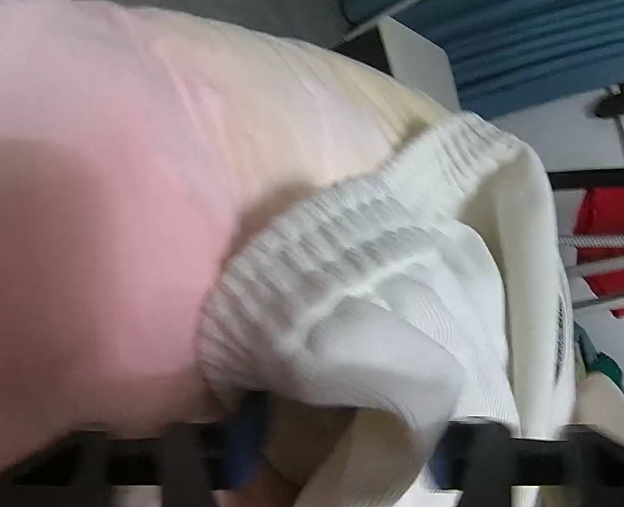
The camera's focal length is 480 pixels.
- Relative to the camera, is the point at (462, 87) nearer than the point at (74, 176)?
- no
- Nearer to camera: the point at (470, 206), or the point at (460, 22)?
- the point at (470, 206)
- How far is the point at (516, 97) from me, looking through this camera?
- 1579 millimetres
